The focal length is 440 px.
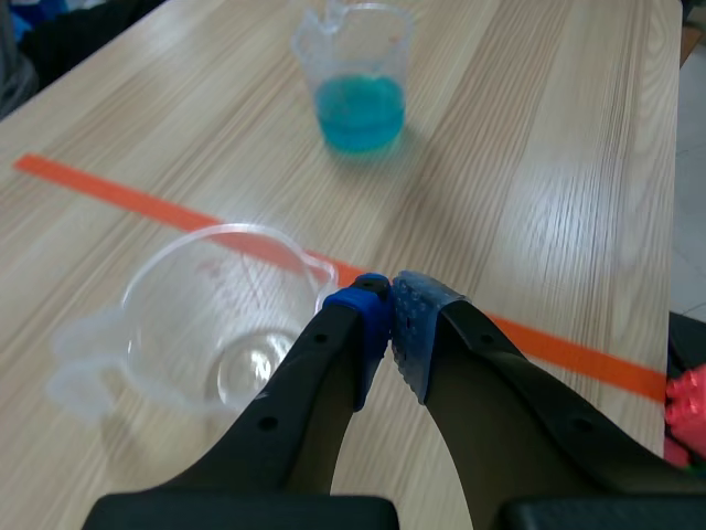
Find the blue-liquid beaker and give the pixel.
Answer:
[359,72]

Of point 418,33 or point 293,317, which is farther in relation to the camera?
point 418,33

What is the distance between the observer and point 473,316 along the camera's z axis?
3.60 inches

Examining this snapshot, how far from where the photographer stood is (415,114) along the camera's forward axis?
40.2 centimetres

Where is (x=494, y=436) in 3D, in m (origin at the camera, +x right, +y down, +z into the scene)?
(0.024, 0.029, 0.076)

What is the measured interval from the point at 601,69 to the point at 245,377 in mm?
450

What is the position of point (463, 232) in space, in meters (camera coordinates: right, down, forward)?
(0.080, -0.031, 0.324)

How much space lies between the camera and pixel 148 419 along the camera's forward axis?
25.3cm

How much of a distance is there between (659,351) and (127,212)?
391mm

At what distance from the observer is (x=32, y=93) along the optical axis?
0.676 metres

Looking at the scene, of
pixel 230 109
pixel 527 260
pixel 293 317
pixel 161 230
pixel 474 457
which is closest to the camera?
pixel 474 457

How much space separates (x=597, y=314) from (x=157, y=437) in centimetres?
28.4

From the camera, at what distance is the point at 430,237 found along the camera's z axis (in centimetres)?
32.1

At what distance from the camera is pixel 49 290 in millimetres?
305

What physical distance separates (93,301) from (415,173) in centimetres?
26.0

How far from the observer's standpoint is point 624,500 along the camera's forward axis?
0.041 meters

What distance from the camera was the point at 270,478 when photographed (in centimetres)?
5.4

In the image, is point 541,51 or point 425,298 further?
point 541,51
